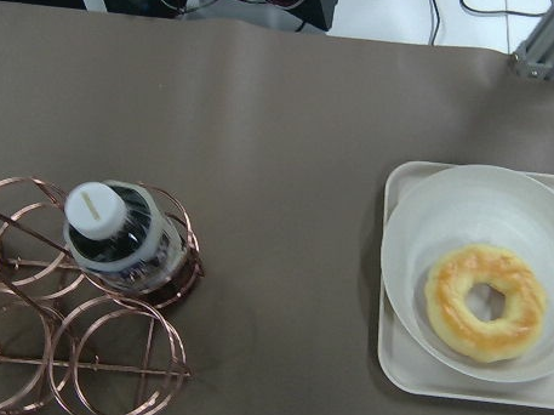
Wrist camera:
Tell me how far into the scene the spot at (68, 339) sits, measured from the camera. 50.0 centimetres
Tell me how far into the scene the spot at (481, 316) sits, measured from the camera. 51.2 centimetres
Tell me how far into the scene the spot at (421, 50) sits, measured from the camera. 62.5 centimetres
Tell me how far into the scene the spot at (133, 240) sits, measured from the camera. 34.3 centimetres
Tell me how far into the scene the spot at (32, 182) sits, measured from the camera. 55.4 centimetres
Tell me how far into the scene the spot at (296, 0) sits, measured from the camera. 72.0 centimetres
